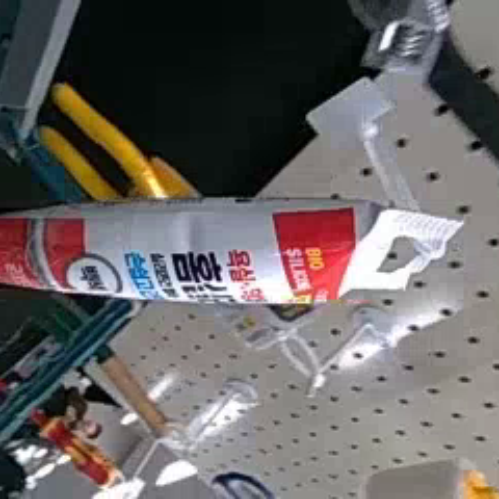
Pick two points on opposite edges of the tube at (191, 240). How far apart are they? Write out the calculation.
Real size ≈ 2.2 cm
Edges: (191, 200), (191, 300)
Apparent size = 300 − 200 = 100 px
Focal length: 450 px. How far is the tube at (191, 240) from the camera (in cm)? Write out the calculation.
Distance = focal length × real size ÷ apparent size = 450 × 2.2 ÷ 100 = 9.9 cm
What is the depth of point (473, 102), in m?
0.175
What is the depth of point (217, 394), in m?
0.498
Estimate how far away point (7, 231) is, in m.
0.116
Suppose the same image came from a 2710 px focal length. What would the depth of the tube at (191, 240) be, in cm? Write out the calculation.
Distance = focal length × real size ÷ apparent size = 2710 × 2.2 ÷ 100 = 59.6 cm
